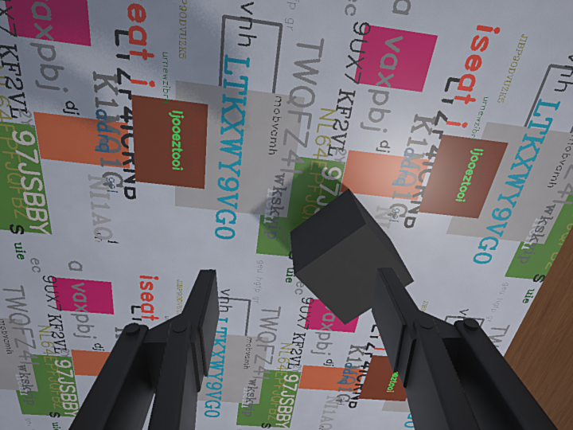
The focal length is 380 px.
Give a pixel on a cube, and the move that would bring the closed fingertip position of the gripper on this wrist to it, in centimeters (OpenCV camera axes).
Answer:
[344, 256], offset (3.2, -0.6, 7.7)

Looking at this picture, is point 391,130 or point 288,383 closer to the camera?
point 391,130

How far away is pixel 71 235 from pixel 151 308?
0.088 metres

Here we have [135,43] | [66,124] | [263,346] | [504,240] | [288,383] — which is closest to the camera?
[135,43]

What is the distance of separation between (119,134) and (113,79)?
36 mm

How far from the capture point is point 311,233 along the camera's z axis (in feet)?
0.879

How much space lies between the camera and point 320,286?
249mm

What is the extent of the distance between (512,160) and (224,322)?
0.864 feet

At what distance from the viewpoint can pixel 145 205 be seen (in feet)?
0.917

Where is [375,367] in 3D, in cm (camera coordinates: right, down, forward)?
(8.6, 14.7, 36.4)

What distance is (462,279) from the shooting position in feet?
1.054

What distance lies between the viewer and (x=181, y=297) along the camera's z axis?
1.044ft

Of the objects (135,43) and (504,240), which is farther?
(504,240)

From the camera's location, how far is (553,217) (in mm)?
297

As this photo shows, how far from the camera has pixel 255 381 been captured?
0.366m

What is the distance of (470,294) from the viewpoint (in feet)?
1.078

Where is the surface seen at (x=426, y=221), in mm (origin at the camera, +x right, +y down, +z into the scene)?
(110, 5, 295)
